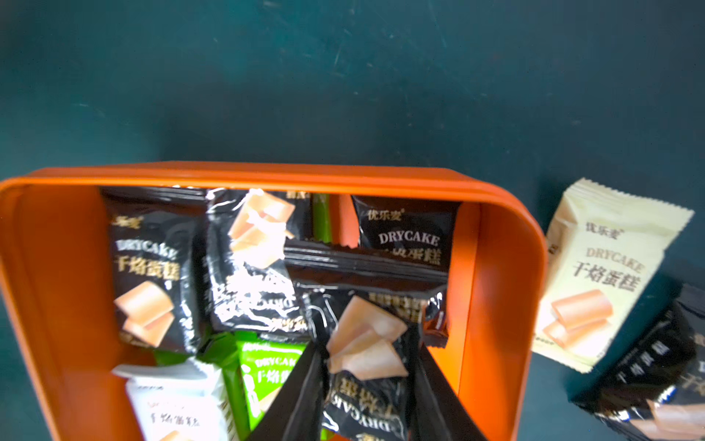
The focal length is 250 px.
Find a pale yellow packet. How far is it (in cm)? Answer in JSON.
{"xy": [610, 235], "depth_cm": 11.0}
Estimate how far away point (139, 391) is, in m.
0.126
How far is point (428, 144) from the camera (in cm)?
12.5
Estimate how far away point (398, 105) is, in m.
0.123
